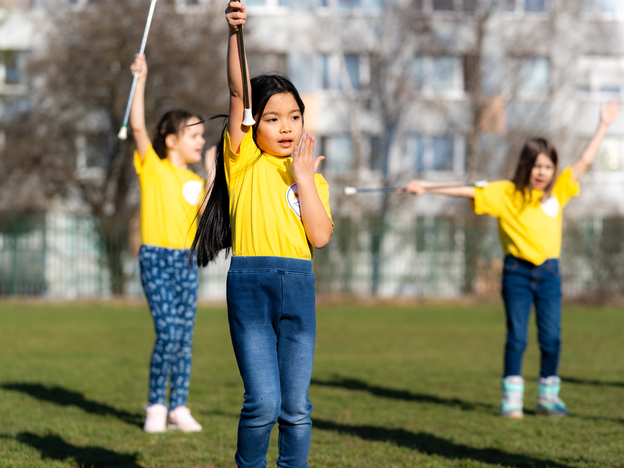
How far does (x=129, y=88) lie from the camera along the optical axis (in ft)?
152

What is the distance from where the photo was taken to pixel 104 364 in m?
17.3

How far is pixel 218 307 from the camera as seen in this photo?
3852 centimetres

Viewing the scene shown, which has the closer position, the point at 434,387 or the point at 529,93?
the point at 434,387

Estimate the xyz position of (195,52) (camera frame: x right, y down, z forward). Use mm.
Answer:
(-3220, -5032, 43450)

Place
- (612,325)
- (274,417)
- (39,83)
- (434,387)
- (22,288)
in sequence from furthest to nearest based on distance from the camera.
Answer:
(39,83) → (22,288) → (612,325) → (434,387) → (274,417)

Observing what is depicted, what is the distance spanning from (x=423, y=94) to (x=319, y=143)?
5.12 meters

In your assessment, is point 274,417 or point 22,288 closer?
point 274,417

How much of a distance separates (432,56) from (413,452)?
46694 millimetres

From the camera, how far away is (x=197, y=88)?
4345 cm

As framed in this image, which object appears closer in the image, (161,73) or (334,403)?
(334,403)

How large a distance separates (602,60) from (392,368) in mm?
40737

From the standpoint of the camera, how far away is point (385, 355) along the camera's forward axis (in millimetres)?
19819

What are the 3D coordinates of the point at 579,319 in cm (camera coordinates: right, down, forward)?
(533, 170, 3125)

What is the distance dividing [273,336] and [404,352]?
13987mm

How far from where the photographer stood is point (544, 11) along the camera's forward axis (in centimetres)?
5718

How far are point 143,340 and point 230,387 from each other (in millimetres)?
8905

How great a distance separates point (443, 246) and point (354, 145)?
594 inches

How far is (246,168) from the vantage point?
658 cm

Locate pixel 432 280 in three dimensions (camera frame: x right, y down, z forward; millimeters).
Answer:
(3236, 1248, 42208)

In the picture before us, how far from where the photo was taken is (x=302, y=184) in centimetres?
622

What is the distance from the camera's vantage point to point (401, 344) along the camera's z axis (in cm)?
2256

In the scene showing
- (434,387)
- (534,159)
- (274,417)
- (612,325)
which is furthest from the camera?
(612,325)
